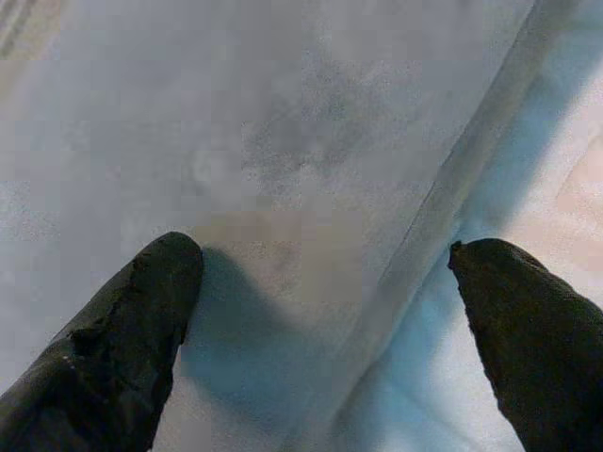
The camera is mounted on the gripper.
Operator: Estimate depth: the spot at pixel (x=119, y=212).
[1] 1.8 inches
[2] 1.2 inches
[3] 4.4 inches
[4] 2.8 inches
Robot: [3] 4.4 inches
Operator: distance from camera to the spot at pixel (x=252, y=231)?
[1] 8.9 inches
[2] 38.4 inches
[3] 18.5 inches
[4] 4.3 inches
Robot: [4] 4.3 inches
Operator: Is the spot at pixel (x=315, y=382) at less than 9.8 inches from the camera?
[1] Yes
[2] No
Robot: [1] Yes
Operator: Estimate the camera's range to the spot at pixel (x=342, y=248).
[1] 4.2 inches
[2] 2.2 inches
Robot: [1] 4.2 inches
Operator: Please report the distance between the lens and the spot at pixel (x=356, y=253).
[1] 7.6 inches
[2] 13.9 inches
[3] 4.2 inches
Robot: [3] 4.2 inches
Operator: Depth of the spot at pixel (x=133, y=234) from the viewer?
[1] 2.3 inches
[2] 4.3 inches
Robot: [2] 4.3 inches
